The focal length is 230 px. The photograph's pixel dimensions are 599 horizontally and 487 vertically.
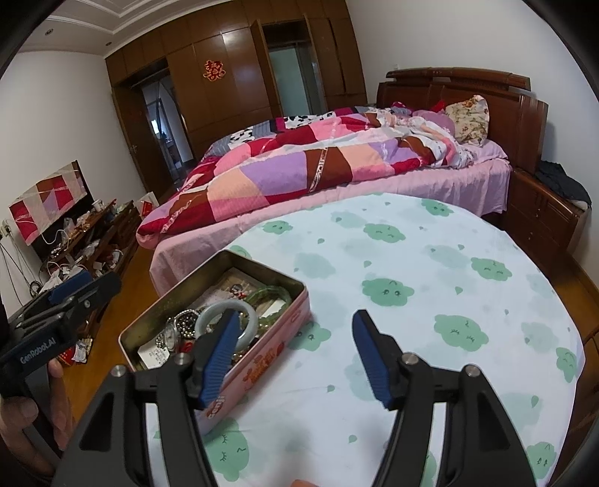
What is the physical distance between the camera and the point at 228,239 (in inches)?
32.06

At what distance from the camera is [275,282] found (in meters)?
0.286

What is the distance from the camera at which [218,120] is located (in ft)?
8.670

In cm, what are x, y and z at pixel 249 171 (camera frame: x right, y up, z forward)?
(-16.7, 33.1, 84.6)

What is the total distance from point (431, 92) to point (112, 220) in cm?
304.0

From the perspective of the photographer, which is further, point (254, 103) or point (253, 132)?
point (254, 103)

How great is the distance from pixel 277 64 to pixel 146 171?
272.9cm

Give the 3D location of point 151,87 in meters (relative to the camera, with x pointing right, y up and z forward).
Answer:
(-2.515, 3.004, 2.658)

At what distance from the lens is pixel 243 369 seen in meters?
0.182

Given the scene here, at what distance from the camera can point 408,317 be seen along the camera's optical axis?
0.230 m

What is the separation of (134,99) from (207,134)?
1.633m

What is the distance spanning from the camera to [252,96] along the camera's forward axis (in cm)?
254.0

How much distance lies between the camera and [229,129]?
2755mm

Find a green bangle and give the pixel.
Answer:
[270, 296]

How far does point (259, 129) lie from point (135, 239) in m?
1.580

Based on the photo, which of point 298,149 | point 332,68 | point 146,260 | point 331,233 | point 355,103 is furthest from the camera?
point 355,103

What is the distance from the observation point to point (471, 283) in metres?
0.231

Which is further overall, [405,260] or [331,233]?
[331,233]
